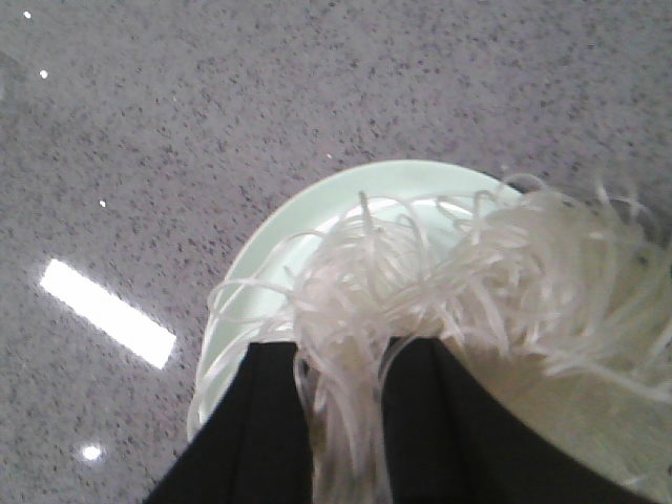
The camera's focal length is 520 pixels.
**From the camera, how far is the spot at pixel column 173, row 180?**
31.9 centimetres

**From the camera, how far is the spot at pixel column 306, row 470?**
8.0 centimetres

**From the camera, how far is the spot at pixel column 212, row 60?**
33.5 centimetres

